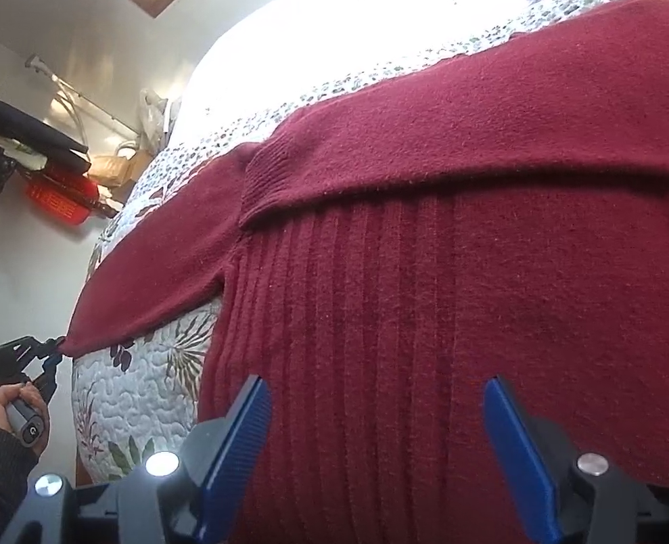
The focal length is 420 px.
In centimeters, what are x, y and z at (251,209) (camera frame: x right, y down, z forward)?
(-7.5, -5.6, 36.6)

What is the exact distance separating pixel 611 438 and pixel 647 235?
0.11 meters

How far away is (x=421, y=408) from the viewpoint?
21.0 cm

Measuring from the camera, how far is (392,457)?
0.694 feet

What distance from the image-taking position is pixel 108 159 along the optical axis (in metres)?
2.42

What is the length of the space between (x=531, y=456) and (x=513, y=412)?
0.057 ft

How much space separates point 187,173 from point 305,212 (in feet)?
0.93

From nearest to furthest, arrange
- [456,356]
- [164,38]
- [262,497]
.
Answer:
[456,356]
[262,497]
[164,38]

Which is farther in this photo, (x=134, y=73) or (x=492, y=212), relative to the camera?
(x=134, y=73)

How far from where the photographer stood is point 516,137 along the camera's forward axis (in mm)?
225

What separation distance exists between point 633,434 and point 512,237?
4.89 inches

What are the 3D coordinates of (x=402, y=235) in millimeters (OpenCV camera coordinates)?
(41, -23, 250)

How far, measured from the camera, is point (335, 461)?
0.770ft

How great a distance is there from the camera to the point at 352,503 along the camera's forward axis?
22.2cm

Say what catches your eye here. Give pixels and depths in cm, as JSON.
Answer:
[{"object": "red sweater", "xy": [512, 298], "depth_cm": 20.2}, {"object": "cluttered wall rack", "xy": [32, 156], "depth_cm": 169.8}]

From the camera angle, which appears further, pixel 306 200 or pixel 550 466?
pixel 306 200

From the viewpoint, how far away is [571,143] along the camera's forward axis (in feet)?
0.68

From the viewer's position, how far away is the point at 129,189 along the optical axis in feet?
8.02
